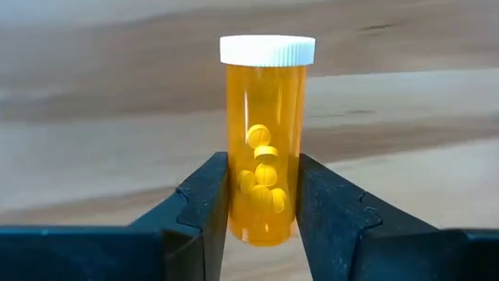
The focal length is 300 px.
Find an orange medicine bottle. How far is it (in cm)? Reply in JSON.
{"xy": [267, 60], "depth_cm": 8.0}
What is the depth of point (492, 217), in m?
0.197
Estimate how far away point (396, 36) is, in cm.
15.3
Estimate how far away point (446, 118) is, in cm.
17.1
